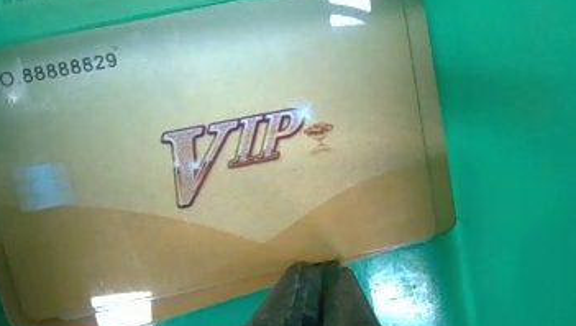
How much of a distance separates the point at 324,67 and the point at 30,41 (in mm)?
56

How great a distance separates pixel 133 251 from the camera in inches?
5.80

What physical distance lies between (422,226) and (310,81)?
0.127 ft

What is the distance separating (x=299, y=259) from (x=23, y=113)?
0.06 meters

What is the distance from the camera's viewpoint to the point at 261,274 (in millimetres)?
150

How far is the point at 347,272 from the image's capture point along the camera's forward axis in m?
0.14

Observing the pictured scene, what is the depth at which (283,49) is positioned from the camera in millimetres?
142

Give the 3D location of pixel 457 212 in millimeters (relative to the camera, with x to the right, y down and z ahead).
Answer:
(36, 10, 148)

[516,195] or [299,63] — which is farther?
[299,63]

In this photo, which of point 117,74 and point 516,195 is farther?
point 117,74

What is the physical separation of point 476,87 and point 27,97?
8.4 centimetres

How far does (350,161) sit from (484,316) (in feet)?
0.14

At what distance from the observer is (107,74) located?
0.14 m

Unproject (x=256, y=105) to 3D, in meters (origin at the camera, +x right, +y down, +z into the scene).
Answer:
(-0.006, -0.011, 0.144)

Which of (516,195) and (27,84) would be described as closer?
(516,195)

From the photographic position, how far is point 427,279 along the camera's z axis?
0.15 m

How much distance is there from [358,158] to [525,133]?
50mm

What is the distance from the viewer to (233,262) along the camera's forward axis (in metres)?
0.15

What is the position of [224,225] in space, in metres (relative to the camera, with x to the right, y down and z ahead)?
(-0.013, 0.013, 0.147)

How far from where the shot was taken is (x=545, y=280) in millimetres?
105

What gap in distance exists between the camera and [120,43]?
140 millimetres
